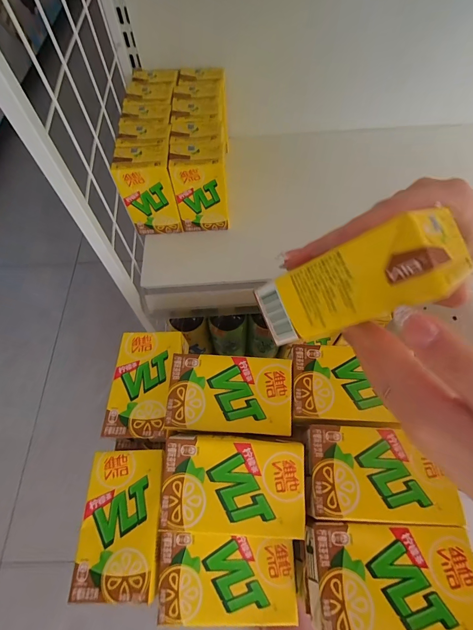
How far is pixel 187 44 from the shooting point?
0.452m

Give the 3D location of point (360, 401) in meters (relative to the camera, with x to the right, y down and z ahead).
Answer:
(0.104, 0.073, 0.263)

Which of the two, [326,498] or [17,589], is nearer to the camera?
[326,498]

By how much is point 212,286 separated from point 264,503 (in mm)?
254

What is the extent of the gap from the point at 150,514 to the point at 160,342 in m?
0.154

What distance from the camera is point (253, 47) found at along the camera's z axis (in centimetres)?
43.9

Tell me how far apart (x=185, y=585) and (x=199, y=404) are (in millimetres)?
134

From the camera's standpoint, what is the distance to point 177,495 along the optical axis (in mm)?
234

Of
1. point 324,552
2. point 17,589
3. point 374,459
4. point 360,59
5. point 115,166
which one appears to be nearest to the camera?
point 324,552

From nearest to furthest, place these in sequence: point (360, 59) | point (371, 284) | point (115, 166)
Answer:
1. point (371, 284)
2. point (115, 166)
3. point (360, 59)

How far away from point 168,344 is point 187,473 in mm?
131

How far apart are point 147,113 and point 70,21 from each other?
0.411 feet

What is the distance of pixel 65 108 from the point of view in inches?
11.78

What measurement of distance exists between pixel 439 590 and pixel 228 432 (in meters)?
0.171

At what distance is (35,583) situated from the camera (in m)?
0.746

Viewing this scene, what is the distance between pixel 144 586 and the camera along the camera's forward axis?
238 mm

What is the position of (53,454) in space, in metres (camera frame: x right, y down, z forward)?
(-0.450, 0.344, 0.771)

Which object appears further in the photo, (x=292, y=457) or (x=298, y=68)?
(x=298, y=68)

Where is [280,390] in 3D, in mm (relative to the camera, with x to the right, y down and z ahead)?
(38, 65, 268)

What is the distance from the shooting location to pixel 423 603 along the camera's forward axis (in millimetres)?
201

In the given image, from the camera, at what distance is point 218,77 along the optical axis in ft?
1.445

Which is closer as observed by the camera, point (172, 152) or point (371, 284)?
point (371, 284)

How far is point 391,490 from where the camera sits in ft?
0.759
